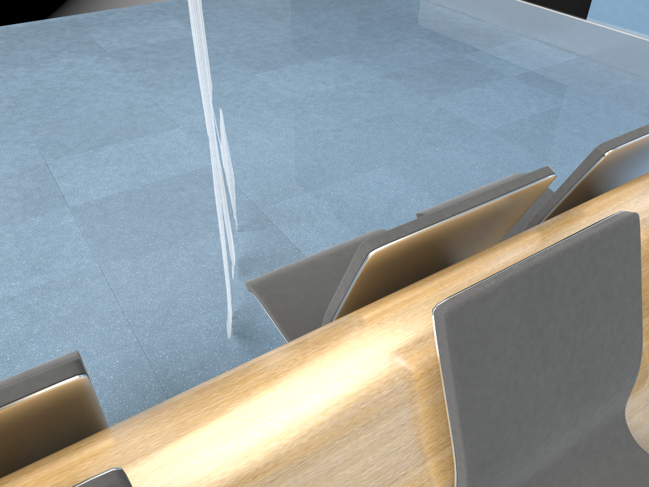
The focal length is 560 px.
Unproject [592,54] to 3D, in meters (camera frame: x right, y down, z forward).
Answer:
(1.98, -1.40, 4.15)

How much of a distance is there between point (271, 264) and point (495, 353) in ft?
4.85

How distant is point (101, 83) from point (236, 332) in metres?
2.53

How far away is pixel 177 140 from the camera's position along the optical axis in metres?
3.14

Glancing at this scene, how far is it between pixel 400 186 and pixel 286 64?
1755 millimetres

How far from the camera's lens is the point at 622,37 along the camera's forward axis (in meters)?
3.92

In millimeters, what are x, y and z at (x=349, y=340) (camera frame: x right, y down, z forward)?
(41, 161, 930)

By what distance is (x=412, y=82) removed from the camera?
3.80 meters

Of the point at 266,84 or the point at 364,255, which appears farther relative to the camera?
the point at 266,84

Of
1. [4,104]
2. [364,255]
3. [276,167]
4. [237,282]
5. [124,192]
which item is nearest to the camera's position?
[364,255]

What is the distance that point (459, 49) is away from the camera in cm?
431

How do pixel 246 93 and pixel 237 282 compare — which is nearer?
pixel 237 282

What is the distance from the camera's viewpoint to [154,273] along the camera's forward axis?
2251 millimetres

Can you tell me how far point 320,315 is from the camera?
1530 mm

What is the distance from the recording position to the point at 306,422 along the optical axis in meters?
0.84

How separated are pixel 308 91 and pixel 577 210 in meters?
2.68

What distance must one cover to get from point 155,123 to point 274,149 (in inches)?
30.6

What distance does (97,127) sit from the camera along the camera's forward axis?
326cm

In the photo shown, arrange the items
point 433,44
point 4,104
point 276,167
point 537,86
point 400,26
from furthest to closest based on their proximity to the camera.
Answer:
point 400,26 > point 433,44 > point 537,86 > point 4,104 > point 276,167

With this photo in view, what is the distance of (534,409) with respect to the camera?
0.99 m

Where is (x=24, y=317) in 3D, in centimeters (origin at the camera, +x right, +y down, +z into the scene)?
(-110, 27, 206)

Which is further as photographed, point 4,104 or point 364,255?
point 4,104

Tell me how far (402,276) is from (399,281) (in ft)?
0.07
